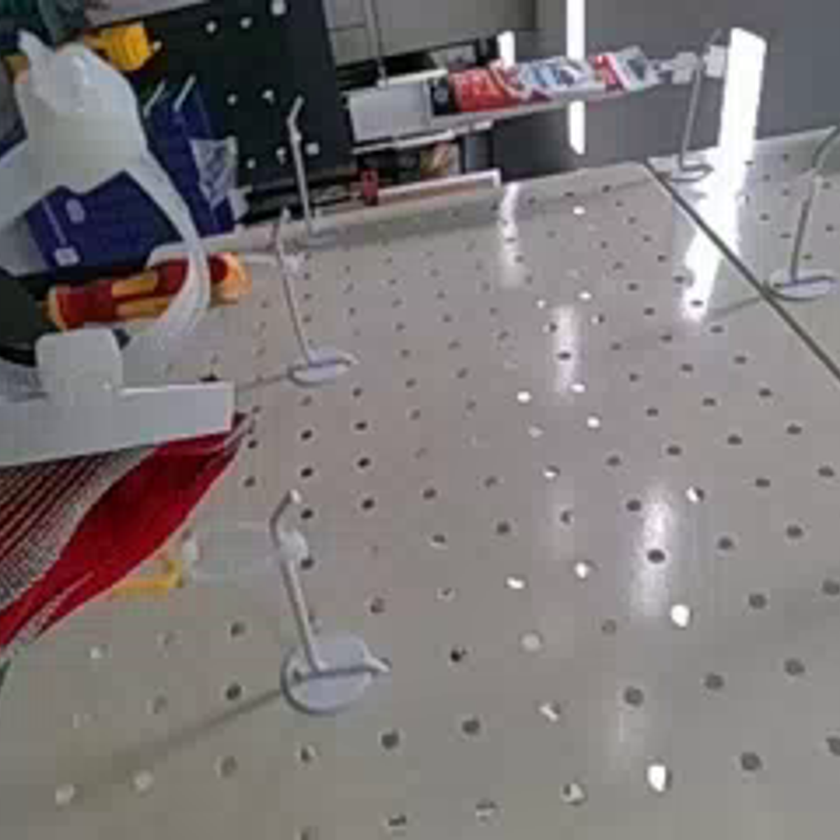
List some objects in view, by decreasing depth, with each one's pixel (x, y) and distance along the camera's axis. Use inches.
- white metal hook: [320, 365], 17.4 in
- red yellow screwdriver: [145, 295], 15.4 in
- white metal hook: [323, 673], 11.3 in

